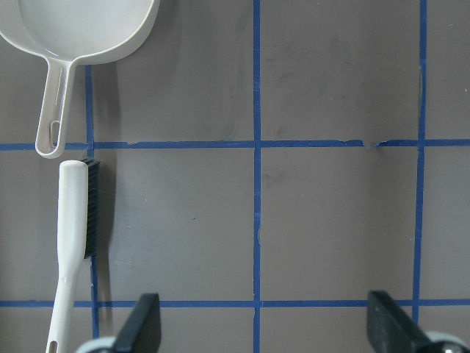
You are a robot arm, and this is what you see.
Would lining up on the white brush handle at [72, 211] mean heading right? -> nope
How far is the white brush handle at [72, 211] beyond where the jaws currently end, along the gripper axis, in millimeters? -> about 290 millimeters
